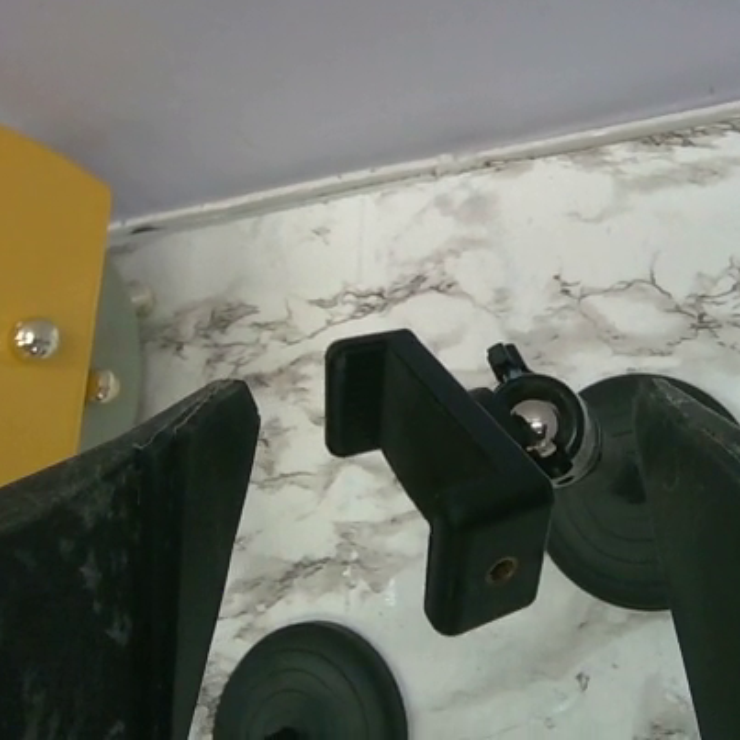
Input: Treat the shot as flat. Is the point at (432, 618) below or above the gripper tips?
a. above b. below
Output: b
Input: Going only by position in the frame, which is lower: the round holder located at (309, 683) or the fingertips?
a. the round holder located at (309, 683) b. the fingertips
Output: a
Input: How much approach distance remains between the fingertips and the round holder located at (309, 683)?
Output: 0.8 cm
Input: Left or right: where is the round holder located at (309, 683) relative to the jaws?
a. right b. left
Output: b
